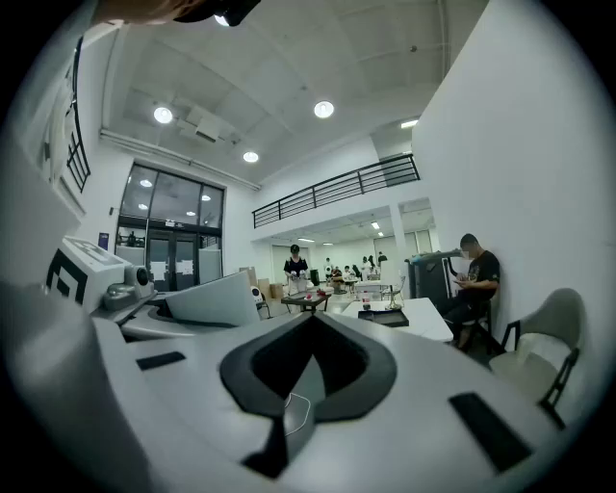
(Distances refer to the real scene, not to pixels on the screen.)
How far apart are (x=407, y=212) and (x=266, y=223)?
4962mm

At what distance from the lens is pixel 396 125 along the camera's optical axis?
10.584ft

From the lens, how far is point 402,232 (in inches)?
118.87

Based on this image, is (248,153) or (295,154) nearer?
(248,153)

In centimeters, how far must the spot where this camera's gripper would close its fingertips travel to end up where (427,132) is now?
315.0

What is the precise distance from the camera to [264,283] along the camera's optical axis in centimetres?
605.2

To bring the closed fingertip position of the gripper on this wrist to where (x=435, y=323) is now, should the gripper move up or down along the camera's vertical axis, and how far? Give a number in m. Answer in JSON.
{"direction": "down", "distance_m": 0.369}

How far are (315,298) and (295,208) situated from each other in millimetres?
3531

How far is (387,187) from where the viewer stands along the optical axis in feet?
10.584

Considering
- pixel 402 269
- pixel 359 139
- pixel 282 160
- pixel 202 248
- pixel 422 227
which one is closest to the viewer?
pixel 402 269

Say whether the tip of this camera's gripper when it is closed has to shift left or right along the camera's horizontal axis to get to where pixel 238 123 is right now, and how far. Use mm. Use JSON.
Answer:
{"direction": "left", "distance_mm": 2261}

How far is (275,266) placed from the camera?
21.987 ft

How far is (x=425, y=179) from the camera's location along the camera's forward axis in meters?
2.524

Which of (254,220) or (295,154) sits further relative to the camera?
(254,220)

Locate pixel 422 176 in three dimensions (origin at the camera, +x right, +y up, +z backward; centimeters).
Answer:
(259.6, 162.9, -270.6)

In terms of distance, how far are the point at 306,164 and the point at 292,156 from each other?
664 millimetres

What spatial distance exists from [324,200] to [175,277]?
5328 mm

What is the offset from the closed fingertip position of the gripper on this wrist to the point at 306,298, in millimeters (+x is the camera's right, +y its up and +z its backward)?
(-47, -692, -1896)

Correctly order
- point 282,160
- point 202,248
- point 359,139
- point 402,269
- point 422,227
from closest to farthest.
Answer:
1. point 402,269
2. point 359,139
3. point 202,248
4. point 282,160
5. point 422,227

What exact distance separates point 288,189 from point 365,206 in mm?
2963

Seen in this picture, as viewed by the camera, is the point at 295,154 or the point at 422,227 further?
the point at 422,227

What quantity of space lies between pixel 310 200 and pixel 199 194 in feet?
13.618

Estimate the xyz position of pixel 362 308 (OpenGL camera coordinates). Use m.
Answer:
(0.439, -0.523, -1.138)

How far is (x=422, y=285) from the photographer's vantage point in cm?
156.8

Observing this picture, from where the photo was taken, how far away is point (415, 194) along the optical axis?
285.6 cm

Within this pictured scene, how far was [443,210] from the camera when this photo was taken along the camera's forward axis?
201.5cm

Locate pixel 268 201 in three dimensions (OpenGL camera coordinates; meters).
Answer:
(-1.727, 1.838, -5.683)
